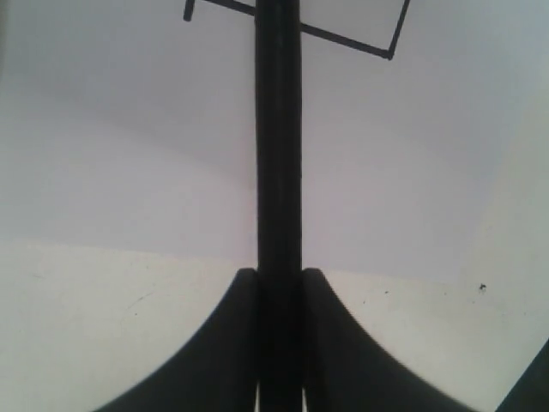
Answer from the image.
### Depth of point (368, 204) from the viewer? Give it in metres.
Its depth is about 0.193m.

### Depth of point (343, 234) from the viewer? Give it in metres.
Its depth is about 0.195m.

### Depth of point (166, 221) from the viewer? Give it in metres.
Its depth is about 0.171m.

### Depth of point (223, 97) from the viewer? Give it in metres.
Its depth is about 0.161m.

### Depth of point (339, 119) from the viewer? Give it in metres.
Its depth is about 0.177m.

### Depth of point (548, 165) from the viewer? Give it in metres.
Its depth is about 0.215m.

